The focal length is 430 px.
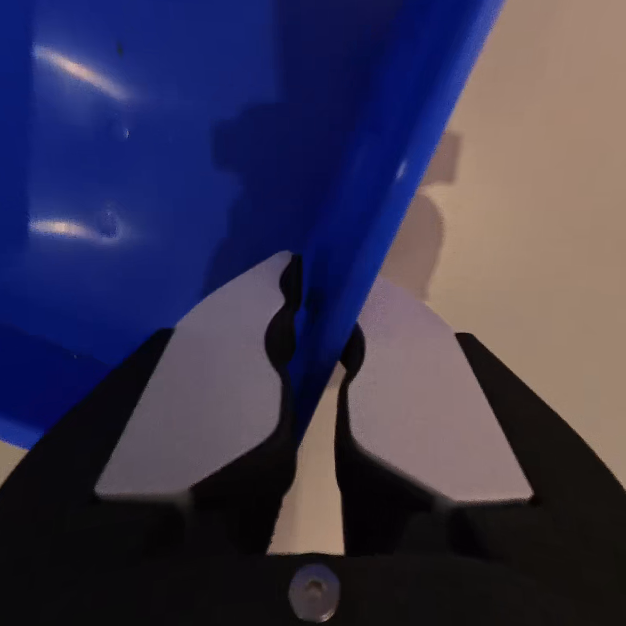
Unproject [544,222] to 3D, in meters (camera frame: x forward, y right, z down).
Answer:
(0.170, 0.093, -0.036)

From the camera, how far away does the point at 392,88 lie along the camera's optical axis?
11.2cm

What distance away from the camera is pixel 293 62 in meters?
0.15

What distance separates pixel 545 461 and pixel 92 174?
194 mm

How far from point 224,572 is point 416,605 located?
0.02 m

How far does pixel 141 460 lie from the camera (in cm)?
6.8

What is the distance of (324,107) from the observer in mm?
158

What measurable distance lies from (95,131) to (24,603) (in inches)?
6.81

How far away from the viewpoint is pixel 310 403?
114 millimetres

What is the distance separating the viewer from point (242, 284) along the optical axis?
10.8 cm

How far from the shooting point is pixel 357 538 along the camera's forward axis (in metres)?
0.26

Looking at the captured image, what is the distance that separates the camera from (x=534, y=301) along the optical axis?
7.36 inches

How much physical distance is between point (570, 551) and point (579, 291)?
153 mm

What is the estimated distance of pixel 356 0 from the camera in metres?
0.14

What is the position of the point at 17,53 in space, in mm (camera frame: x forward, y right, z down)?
(164, -115, -101)

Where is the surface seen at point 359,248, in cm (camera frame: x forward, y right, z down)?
(9.1, 1.0, -1.4)

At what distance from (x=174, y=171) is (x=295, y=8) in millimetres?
78
